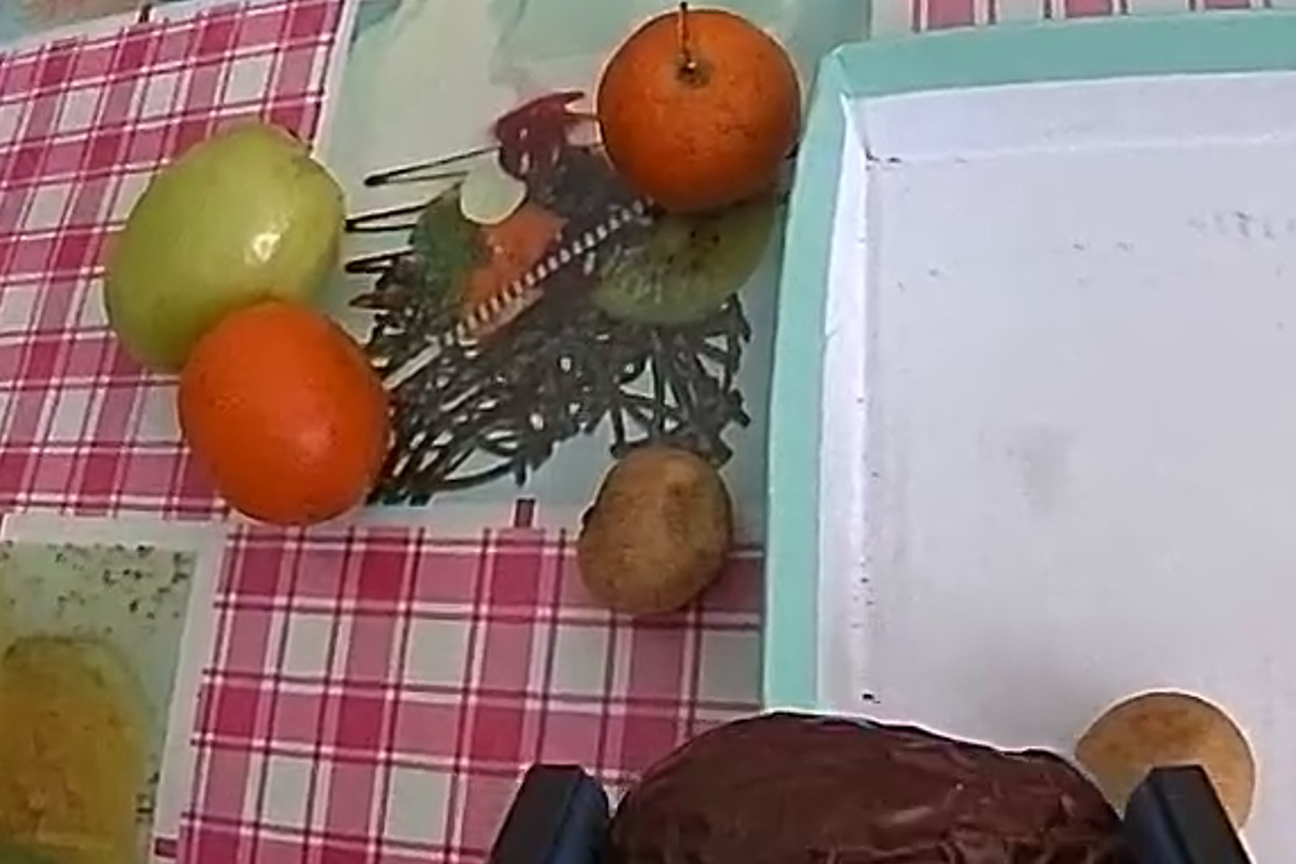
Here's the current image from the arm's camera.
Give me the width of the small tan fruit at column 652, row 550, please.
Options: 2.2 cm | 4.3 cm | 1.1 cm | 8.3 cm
2.2 cm
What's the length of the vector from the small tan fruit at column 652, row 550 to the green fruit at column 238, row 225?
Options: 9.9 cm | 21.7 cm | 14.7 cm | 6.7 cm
9.9 cm
